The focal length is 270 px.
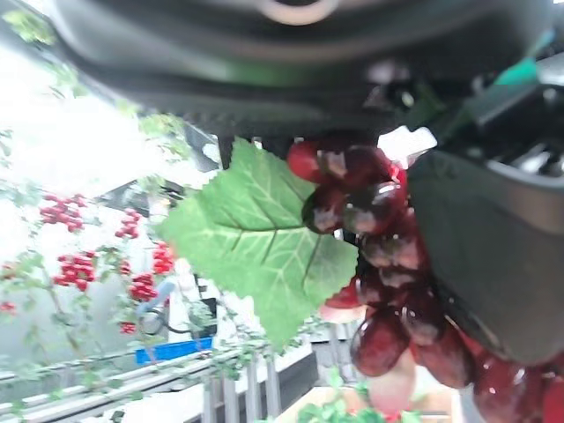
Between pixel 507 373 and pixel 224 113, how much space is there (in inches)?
4.51

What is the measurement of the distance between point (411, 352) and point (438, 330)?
0.020m

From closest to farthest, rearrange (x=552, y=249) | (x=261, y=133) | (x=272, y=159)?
(x=552, y=249), (x=261, y=133), (x=272, y=159)

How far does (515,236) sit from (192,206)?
0.109 meters

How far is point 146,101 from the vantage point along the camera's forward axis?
0.196 ft

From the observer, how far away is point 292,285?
0.374 feet

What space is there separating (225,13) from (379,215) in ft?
0.220

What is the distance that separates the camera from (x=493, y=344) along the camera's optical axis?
74 mm

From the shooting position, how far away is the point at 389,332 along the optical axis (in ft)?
0.348

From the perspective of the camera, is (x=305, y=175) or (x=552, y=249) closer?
(x=552, y=249)

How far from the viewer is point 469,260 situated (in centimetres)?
6.7

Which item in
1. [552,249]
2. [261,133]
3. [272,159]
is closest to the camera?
[552,249]

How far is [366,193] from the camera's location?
0.089m

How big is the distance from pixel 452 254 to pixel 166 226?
0.107 m

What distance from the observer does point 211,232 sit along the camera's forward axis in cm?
11.6

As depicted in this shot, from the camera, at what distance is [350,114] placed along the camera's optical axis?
0.064 m

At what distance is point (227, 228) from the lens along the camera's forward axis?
11.6cm

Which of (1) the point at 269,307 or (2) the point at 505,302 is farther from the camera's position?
(1) the point at 269,307

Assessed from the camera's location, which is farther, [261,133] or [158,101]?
[261,133]

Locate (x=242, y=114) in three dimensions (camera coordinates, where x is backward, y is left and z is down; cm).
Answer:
(-6.4, 1.2, -2.5)

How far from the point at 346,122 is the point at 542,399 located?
10.4 centimetres

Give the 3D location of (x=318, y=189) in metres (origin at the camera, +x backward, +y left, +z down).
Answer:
(-0.102, -0.009, -0.012)

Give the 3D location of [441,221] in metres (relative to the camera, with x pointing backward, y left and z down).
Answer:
(-0.068, -0.038, 0.000)
